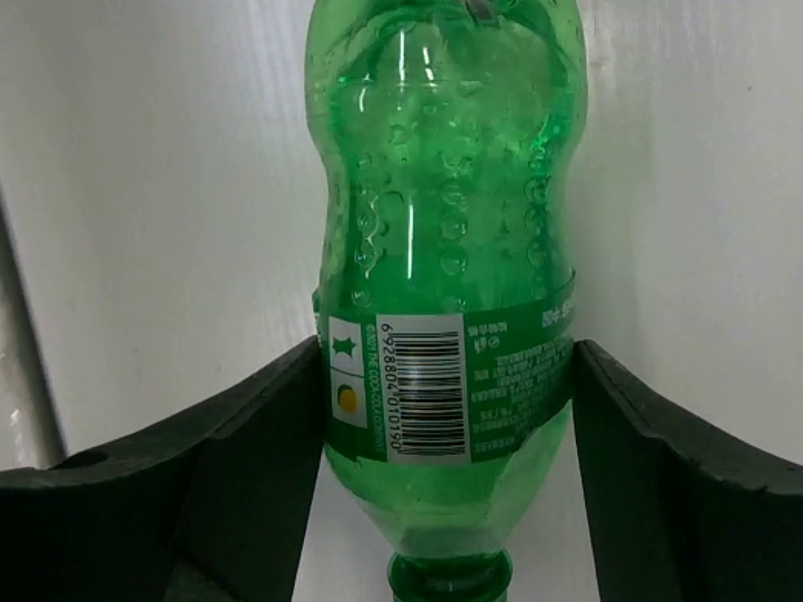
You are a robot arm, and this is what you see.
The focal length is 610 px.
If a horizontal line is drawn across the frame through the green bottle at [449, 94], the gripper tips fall below it.
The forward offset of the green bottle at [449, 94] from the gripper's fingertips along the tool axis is 17 millimeters.
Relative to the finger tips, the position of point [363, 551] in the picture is lower.
